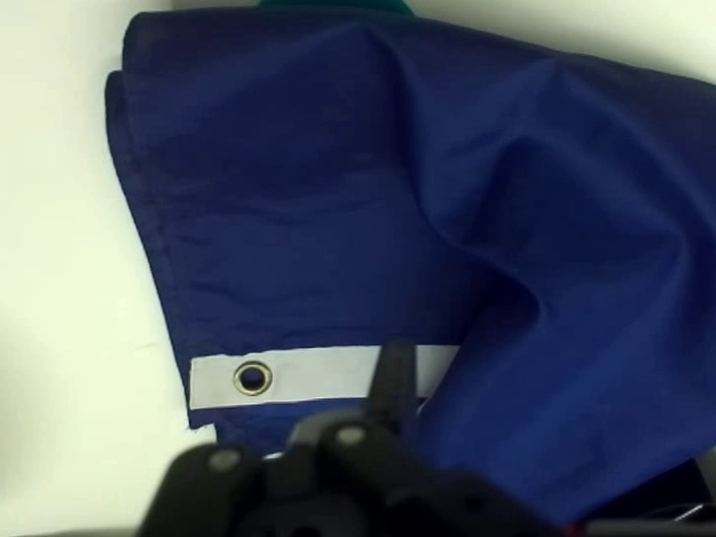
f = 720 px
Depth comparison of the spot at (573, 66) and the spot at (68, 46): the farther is the spot at (68, 46).
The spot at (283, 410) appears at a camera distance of 0.464 meters.
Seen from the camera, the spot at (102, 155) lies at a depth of 0.427 meters.
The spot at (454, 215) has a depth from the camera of 0.371 meters.
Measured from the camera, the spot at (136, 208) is 0.416 meters away.
